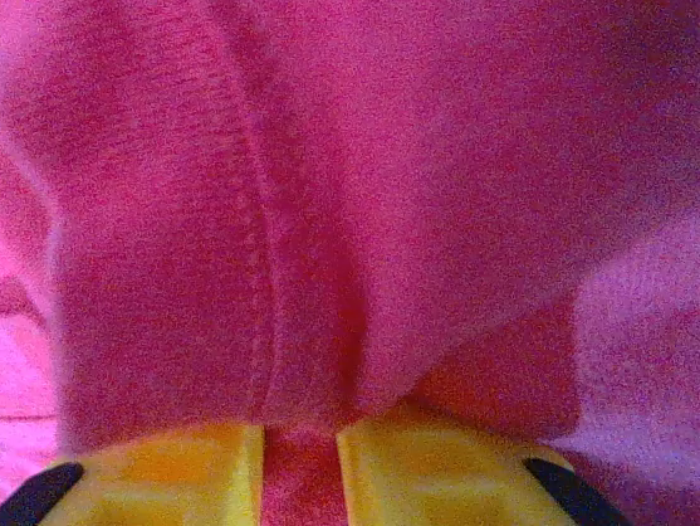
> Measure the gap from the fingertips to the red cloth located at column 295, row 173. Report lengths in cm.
approximately 5.1 centimetres
